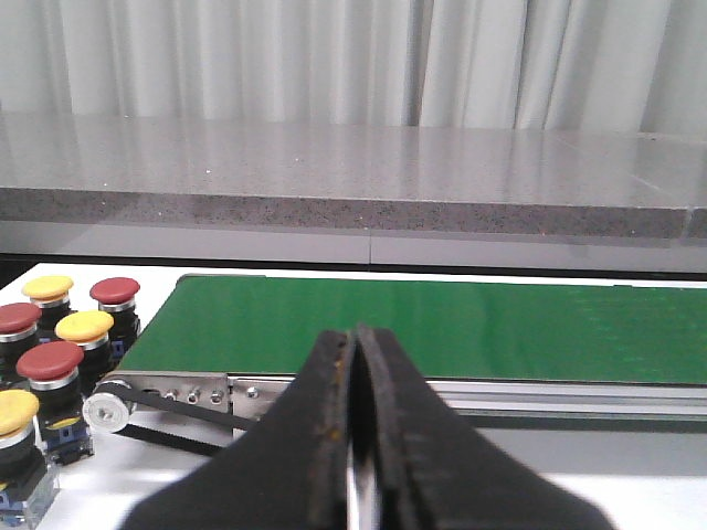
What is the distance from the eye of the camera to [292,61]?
1103mm

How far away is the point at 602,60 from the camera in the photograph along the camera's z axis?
117.4cm

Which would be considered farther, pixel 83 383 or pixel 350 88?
pixel 350 88

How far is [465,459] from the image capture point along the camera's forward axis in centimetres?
6.9

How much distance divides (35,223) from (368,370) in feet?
2.285

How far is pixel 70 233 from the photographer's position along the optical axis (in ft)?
2.222

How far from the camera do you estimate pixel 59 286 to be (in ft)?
1.488

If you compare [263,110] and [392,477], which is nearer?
[392,477]

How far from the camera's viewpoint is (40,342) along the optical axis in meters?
0.429

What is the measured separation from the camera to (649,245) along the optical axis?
667mm

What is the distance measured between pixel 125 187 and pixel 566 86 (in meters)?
0.955

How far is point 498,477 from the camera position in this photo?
65 mm

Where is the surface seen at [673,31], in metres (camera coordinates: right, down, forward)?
(0.669, -0.439, 1.146)

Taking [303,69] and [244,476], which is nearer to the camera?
[244,476]

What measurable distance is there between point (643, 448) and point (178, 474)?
1.060 ft

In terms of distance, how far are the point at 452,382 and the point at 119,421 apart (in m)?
0.205

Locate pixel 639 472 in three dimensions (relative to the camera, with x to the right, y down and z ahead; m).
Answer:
(0.192, 0.156, 0.368)
